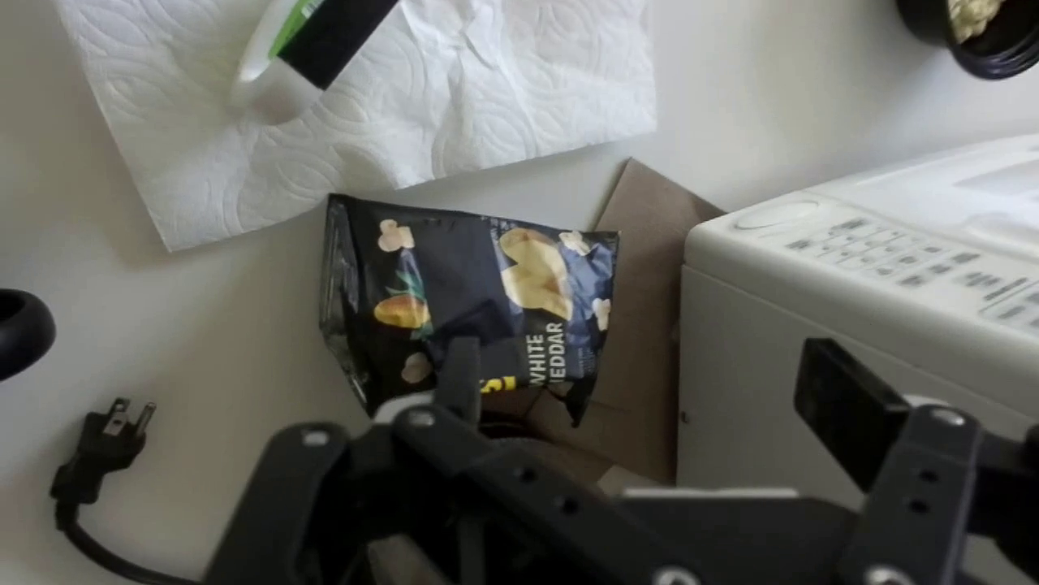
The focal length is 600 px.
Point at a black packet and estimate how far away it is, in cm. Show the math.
Location: (438, 275)
Endpoints: (321, 300), (604, 339)
Span in pixels = √((604 - 321)² + (339 - 300)²) = 286 px
Real span ≈ 15.5 cm
Depth = focal length × real span / span in pixels = 600 × 15.5 / 286 = 32.5 cm
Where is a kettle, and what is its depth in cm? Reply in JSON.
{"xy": [27, 322], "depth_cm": 20.9}
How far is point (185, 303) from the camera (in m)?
0.29
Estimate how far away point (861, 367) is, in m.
0.14
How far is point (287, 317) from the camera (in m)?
0.32
